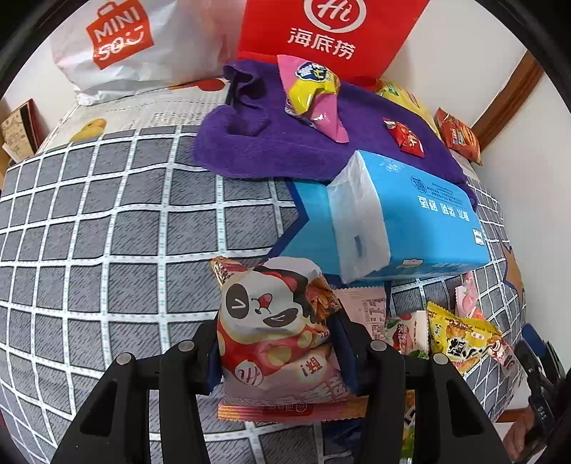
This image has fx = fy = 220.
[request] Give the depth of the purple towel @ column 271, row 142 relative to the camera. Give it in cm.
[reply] 14.3 centimetres
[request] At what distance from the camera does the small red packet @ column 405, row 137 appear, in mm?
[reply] 253 millimetres
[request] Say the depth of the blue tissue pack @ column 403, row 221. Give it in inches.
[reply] 4.6 inches
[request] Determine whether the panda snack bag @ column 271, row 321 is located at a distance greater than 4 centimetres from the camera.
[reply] yes
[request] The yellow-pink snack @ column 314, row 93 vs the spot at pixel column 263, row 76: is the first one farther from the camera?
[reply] no
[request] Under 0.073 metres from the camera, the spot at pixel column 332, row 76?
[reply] no
